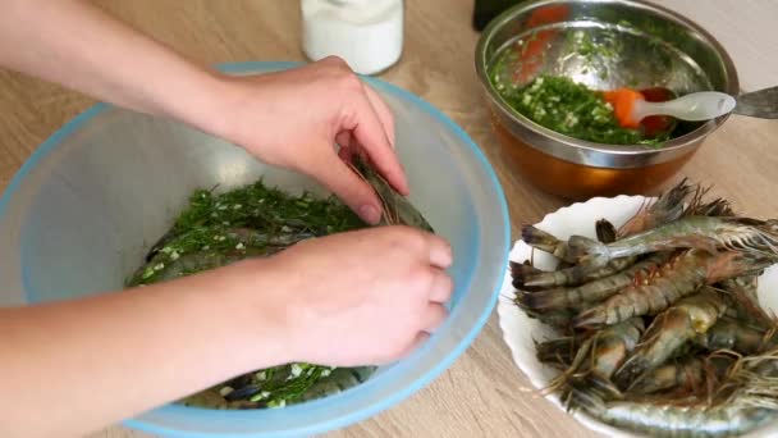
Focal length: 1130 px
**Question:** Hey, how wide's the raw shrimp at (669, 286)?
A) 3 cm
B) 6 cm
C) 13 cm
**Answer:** A

